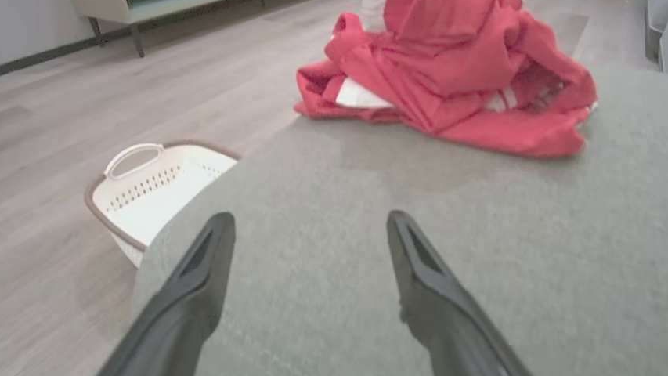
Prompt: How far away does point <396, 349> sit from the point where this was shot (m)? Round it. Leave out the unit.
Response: 0.17

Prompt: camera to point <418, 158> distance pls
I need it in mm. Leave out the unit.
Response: 274

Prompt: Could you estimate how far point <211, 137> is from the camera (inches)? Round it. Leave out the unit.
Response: 42

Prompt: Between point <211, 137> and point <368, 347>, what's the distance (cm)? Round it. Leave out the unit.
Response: 98

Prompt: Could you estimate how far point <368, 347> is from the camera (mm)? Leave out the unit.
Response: 174

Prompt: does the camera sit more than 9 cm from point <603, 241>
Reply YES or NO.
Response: YES

